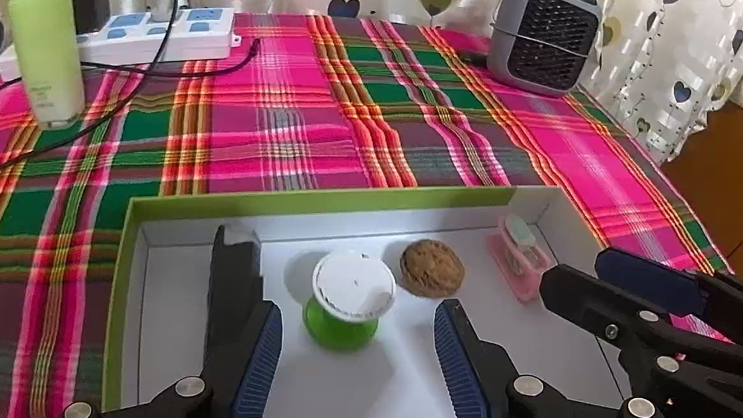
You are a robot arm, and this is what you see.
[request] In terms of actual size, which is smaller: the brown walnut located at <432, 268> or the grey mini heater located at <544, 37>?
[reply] the brown walnut
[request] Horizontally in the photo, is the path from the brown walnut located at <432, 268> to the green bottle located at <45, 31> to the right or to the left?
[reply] left
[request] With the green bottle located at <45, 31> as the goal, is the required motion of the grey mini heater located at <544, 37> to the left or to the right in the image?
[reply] left
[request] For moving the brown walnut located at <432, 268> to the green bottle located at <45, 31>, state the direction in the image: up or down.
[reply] up
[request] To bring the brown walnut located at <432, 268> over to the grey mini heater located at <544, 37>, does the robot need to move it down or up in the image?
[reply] up
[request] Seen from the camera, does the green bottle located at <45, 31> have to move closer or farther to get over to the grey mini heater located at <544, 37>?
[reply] farther
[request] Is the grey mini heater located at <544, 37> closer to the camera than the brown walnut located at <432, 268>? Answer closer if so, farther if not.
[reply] farther
